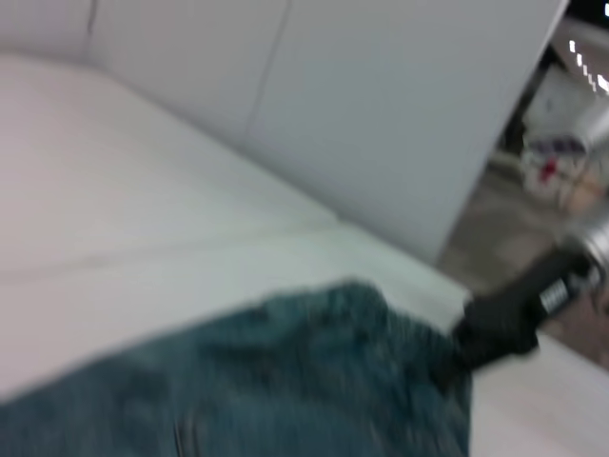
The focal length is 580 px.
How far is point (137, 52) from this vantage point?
1.068 meters

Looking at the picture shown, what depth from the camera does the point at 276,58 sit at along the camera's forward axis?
0.956 metres

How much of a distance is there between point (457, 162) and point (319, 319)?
43.5cm

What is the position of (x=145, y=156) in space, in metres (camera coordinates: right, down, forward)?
(-0.207, -0.101, 0.787)

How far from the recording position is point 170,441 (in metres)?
0.322

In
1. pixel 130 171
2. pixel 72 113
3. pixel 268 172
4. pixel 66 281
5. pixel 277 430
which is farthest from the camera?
pixel 268 172

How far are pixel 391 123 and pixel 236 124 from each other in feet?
0.913

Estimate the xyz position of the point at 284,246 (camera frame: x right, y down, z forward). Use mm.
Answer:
(-17, 17, 680)

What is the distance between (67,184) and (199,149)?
1.137ft

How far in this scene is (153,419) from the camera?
0.331 meters

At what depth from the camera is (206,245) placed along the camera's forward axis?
1.954 feet

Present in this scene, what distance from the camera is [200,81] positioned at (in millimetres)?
1026

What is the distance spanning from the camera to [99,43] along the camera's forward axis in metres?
1.092

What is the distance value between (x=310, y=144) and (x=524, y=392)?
0.517 metres

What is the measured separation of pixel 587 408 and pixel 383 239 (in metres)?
0.389

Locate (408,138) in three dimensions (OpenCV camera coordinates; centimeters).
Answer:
(16.5, -13.9, 87.0)

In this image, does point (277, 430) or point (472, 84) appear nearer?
point (277, 430)

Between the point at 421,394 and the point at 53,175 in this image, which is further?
the point at 53,175

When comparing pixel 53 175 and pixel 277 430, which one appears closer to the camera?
pixel 277 430

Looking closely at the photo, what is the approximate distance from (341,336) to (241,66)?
2.061 feet

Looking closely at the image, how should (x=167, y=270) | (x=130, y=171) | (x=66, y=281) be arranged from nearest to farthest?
1. (x=66, y=281)
2. (x=167, y=270)
3. (x=130, y=171)

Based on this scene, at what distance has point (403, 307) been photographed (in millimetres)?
652

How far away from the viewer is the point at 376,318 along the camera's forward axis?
21.62 inches
